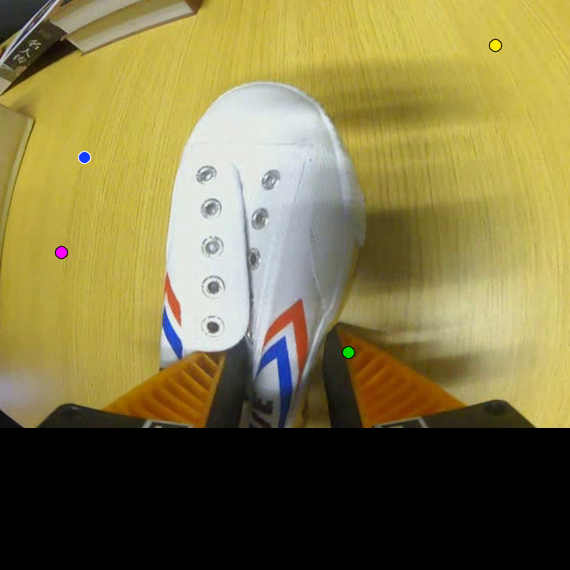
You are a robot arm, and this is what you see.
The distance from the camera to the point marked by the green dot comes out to 12.1 cm.
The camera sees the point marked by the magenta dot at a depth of 23.1 cm.
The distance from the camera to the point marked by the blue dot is 25.8 cm.
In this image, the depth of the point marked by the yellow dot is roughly 17.0 cm.
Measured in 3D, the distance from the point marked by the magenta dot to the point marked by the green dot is 23.4 cm.
